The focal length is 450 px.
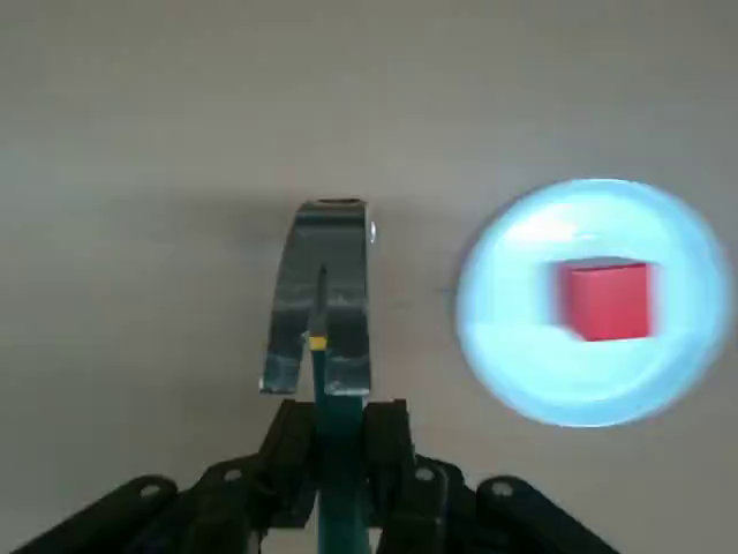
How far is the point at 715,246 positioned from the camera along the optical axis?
32.7cm

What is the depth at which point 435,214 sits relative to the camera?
0.34 metres

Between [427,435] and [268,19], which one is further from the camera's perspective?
[427,435]

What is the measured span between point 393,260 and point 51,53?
0.30 m

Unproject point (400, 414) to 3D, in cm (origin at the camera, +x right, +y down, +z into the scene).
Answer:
(0.8, 3.8, 12.8)

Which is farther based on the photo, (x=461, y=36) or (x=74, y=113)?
(x=74, y=113)

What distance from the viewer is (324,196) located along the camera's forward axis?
33.8 cm

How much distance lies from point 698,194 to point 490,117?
16.2 centimetres

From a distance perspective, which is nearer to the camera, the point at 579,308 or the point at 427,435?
the point at 579,308

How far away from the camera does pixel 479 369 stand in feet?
1.11

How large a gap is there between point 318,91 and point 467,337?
213 millimetres

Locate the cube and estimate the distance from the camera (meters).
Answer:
(607, 299), 0.287 meters

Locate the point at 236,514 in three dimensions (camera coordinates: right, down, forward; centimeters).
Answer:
(-2.6, 4.4, 8.5)

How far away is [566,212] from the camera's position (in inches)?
12.76

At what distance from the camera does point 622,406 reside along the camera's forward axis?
337mm

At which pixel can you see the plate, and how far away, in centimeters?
(519, 369), 34.2 centimeters

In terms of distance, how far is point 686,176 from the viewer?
0.32m

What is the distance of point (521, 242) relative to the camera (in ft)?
1.08

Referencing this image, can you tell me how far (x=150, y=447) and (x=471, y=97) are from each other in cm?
38.1
